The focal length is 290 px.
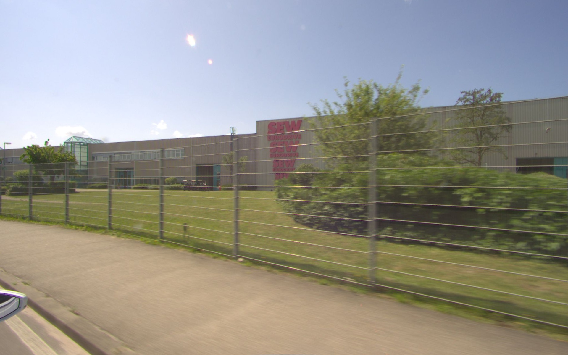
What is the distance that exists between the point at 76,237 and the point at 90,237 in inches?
13.0

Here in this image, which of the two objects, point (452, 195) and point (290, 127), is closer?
point (452, 195)

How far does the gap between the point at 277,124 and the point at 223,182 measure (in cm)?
1495

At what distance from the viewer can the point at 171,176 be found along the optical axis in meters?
6.46

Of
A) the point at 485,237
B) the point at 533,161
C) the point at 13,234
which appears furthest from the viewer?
the point at 533,161

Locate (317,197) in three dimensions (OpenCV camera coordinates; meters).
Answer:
(0.85, 0.37, 7.56)

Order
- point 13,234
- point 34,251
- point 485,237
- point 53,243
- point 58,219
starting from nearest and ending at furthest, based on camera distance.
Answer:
point 485,237, point 34,251, point 53,243, point 13,234, point 58,219

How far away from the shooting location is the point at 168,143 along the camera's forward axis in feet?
198

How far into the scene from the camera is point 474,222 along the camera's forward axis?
5.04 metres

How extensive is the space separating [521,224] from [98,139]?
86921 mm

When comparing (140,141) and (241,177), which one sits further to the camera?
(140,141)

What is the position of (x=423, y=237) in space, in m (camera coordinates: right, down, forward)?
(2.47, 0.92, 5.16)

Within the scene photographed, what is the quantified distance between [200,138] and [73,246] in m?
53.5

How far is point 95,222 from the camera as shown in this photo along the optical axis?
954 cm

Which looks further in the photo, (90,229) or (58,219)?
(58,219)

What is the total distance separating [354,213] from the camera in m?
6.00

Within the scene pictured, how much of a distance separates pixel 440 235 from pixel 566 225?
1638 mm

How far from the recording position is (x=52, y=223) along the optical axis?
9.69 m

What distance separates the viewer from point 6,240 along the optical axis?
734 cm

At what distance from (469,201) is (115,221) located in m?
9.90

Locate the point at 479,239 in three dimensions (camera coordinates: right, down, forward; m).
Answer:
(3.22, 0.90, 4.78)

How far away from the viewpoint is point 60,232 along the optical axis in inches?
325

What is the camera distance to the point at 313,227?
273 inches
